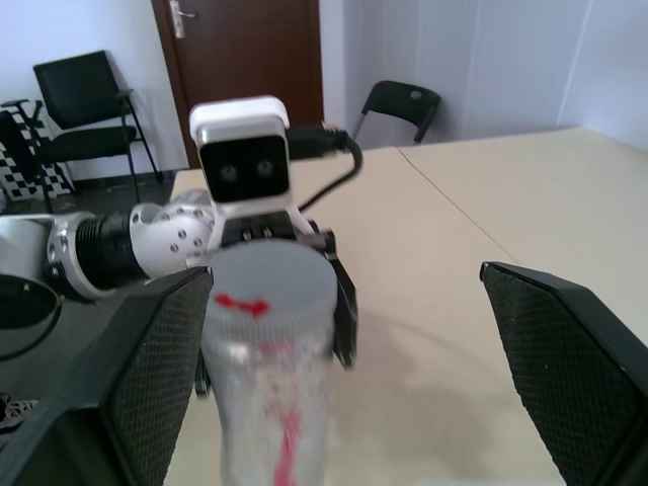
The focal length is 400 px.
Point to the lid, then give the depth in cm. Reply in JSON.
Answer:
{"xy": [271, 279], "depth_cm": 13.6}

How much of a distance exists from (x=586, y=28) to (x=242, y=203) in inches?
34.66

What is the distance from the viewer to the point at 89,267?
0.269m

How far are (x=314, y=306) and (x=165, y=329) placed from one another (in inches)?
2.34

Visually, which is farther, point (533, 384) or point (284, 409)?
point (284, 409)

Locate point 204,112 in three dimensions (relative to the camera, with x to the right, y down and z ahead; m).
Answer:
(-0.052, -0.059, 0.186)

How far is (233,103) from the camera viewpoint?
0.629ft

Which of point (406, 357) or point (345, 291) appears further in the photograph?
point (406, 357)

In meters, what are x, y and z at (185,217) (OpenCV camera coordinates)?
(-0.089, -0.014, 0.272)

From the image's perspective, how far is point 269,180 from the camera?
20.3 cm

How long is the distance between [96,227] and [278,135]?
6.43 inches

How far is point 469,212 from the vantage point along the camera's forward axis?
20.55 inches

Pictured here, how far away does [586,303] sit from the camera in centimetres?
7.1

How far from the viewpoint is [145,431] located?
2.52 inches

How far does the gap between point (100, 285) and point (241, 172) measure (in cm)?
15.7

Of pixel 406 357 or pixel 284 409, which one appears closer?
pixel 284 409

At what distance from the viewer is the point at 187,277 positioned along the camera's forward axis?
89 millimetres

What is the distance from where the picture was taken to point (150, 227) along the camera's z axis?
0.882 ft
